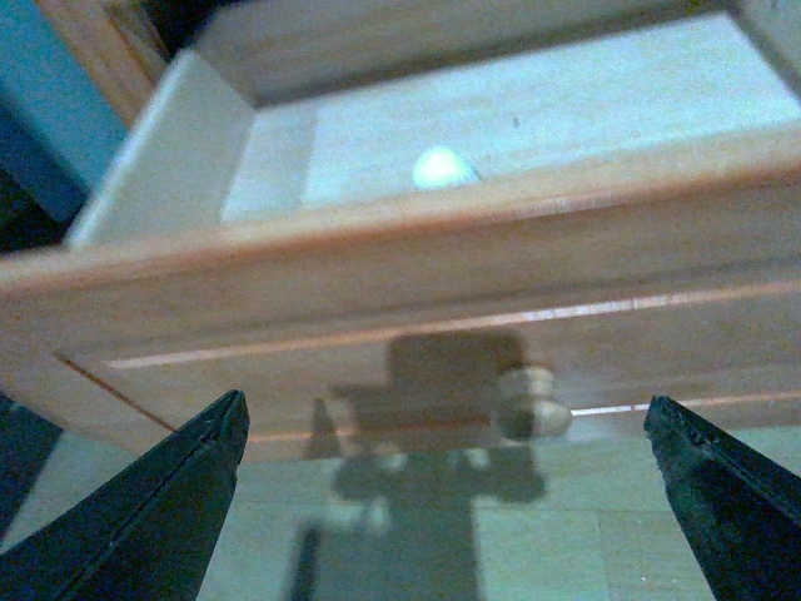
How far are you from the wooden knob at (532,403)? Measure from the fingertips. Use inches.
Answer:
2.4
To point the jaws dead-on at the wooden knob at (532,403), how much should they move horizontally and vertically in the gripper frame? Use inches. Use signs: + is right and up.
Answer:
[1.3, -1.3]
